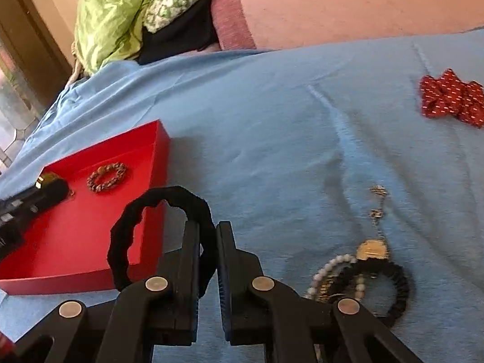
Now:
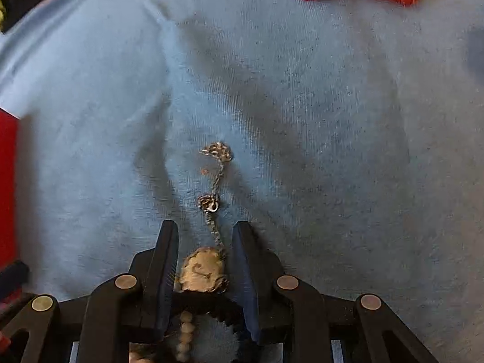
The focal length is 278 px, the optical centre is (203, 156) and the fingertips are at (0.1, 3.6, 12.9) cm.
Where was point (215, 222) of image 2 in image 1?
[379, 226]
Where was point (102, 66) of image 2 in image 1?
[274, 122]
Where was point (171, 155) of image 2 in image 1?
[347, 188]
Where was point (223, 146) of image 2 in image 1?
[382, 187]
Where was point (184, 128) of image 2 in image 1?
[354, 174]
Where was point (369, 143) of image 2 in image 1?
[456, 194]
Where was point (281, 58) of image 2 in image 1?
[411, 147]
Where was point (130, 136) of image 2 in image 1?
[313, 174]
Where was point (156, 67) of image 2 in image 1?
[328, 135]
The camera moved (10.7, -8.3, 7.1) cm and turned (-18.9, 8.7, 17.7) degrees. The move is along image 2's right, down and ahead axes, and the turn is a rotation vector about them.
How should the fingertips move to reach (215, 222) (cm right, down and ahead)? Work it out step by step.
Same point in image 1: (379, 226)
Lens distortion: noticeable, but triangulation still works here
With the camera's turn undone = (379, 226) rotated by (18.9, -8.7, -17.7) degrees = (323, 86)
Shift in y = 86 - 222 = -136 px
Pixels from centre = 86 - 156 = -70 px
Depth = (focal length * move down - pixels from centre * move ahead) / shift = (278 * (-8.3) - (-70) * 7.1) / (-136) = (-2307.4 - (-497)) / (-136) = -1810.4 / (-136) = 13.3 cm
Right of the camera = (x - centre x) * depth / focal length = (215 - 203) * 13.3 / 278 = 0.6 cm
Down from the camera = (y - centre y) * depth / focal length = (222 - 156) * 13.3 / 278 = 3.2 cm
Offset = (right, down, depth) - fingertips = (0.6, 3.2, 13.3) - (0.1, 3.6, 12.9) = (0.5, -0.4, 0.4) cm
Is that point where the fingertips would close? yes
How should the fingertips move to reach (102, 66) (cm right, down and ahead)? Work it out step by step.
Same point in image 1: (274, 122)
Lens distortion: too large to triangulate
Estimated depth ≈ 24.8 cm
Right of the camera ≈ -9.8 cm
Down from the camera ≈ -8.8 cm
Offset = (right, down, depth) - fingertips = (-9.8, -8.8, 24.8) - (0.1, 3.6, 12.9) = (-9.9, -12.4, 11.9) cm
Is that point where the fingertips would close? no
